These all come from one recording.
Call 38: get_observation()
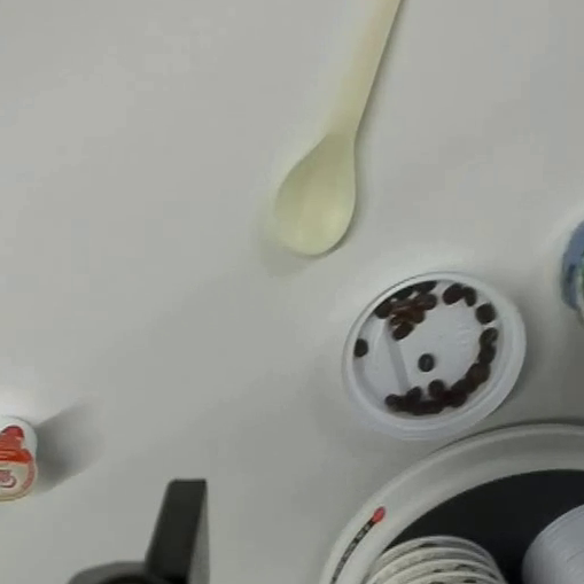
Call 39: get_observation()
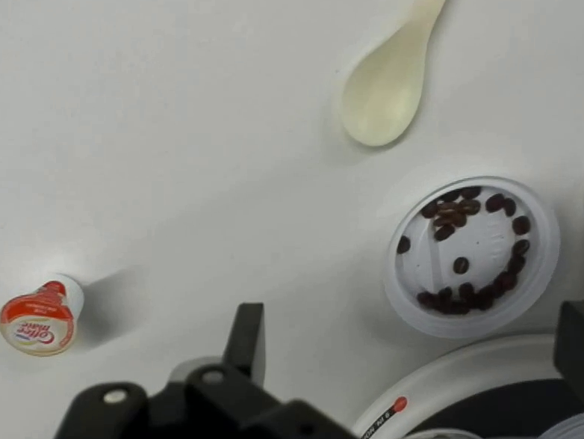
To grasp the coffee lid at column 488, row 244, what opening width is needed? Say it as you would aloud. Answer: Nine centimetres.
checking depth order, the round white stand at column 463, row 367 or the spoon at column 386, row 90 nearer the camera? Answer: The spoon.
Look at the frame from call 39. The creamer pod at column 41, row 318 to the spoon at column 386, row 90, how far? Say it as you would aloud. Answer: Nineteen centimetres.
